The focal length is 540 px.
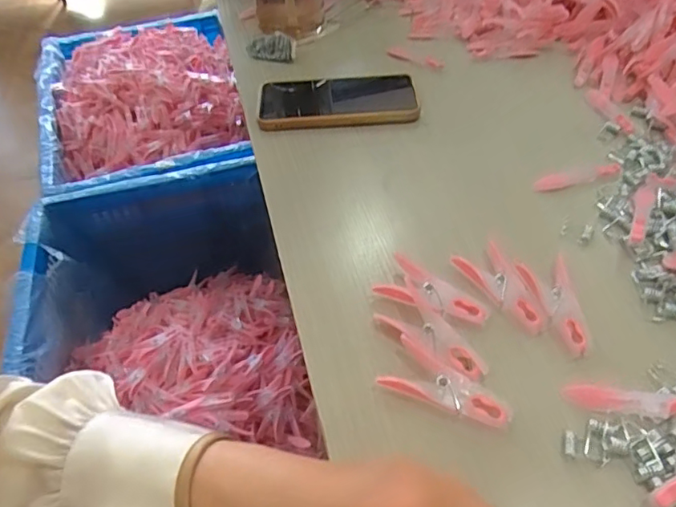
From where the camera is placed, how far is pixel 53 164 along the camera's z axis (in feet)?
3.529

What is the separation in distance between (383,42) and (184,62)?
80.8cm

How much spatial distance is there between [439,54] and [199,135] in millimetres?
667

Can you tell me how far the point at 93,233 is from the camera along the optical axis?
1.063 meters

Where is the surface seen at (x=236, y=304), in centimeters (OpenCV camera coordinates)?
(-18.0, 9.0, 96.6)

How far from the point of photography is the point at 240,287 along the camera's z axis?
1092 mm

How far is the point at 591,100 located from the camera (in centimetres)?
53.0

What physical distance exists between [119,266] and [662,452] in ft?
3.374

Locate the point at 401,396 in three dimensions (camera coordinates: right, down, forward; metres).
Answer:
(0.038, 0.086, 0.324)

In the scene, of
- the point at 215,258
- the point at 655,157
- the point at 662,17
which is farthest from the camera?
the point at 215,258

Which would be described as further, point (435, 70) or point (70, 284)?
point (70, 284)

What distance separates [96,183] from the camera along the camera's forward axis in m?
0.997

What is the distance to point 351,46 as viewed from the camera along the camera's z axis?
623 millimetres

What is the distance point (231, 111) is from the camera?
1.172 meters

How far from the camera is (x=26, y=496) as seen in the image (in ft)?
0.952

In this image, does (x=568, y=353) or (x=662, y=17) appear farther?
(x=662, y=17)

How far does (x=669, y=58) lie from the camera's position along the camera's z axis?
20.88 inches

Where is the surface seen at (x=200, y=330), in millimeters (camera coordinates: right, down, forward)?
(-229, 129, 910)

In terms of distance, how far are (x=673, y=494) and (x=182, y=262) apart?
99.7cm

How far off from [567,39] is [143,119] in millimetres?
814

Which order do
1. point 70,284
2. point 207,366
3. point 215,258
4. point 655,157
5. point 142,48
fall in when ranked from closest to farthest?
point 655,157 < point 207,366 < point 70,284 < point 215,258 < point 142,48

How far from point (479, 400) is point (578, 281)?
0.397ft

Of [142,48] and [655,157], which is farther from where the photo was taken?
[142,48]
